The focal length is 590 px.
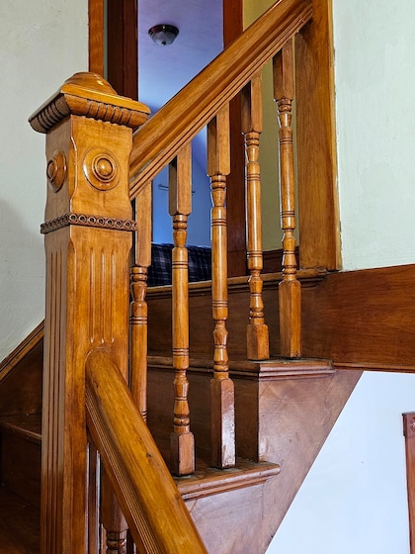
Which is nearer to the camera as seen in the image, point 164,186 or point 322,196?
point 322,196

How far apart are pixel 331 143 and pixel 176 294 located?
2.03ft

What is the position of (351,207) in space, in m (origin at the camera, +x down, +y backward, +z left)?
(-0.17, -1.45, -0.35)

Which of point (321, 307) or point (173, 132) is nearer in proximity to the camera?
point (173, 132)

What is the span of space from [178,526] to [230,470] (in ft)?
1.44

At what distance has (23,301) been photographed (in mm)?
1878

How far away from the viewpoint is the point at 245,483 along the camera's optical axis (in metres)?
1.17

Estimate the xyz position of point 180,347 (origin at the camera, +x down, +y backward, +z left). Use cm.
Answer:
(13, -112, 5)

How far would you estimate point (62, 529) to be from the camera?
2.99ft

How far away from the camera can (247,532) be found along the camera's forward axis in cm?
120

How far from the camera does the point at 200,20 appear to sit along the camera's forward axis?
15.1 feet

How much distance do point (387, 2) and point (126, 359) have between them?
1032mm

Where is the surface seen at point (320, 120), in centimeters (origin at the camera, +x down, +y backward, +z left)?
(-39, -151, -28)

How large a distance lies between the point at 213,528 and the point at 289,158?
0.83 meters

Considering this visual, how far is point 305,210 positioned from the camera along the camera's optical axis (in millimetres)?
1544

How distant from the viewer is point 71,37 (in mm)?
2103

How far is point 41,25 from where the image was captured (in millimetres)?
2015

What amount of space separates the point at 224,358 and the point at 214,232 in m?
0.26

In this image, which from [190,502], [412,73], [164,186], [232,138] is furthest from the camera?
[164,186]

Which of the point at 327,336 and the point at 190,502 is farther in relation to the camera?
the point at 327,336

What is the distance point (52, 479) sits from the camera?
3.09 feet

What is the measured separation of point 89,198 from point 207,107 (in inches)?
14.8

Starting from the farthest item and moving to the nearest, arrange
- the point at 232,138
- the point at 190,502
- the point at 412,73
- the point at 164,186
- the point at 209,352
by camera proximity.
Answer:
the point at 164,186 → the point at 232,138 → the point at 209,352 → the point at 412,73 → the point at 190,502
